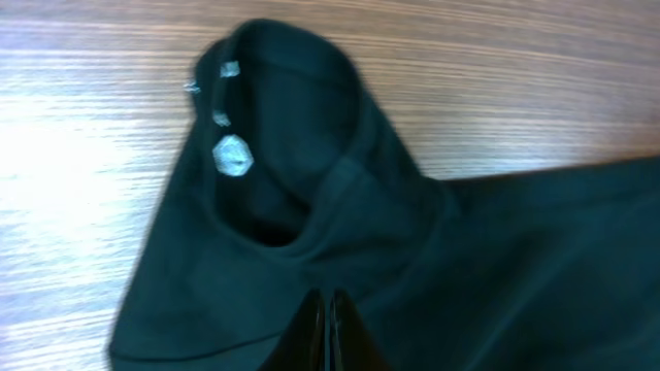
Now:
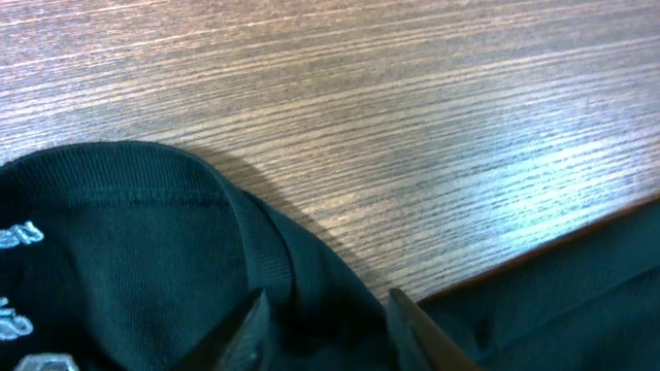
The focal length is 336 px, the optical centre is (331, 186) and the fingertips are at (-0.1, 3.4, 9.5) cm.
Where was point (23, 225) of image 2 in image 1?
[233, 62]
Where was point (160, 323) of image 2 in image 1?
[290, 146]
